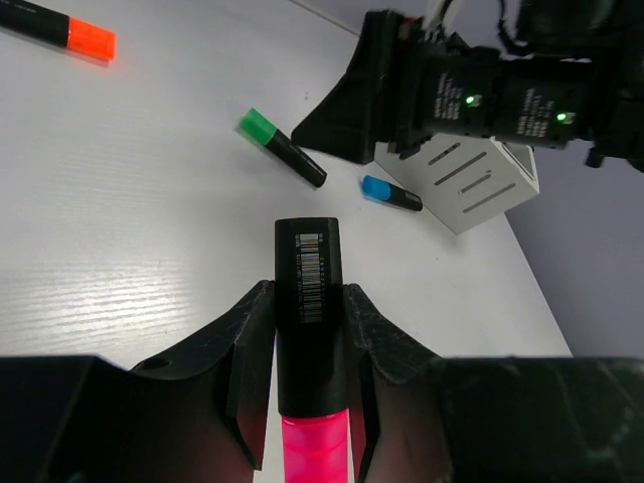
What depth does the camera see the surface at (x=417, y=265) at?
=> 48.3 cm
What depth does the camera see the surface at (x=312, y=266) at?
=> 13.6 cm
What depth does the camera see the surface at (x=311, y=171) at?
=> 41.2 cm
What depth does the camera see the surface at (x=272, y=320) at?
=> 10.3 cm
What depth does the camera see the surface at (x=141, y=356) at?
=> 24.1 cm
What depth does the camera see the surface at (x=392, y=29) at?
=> 25.1 cm
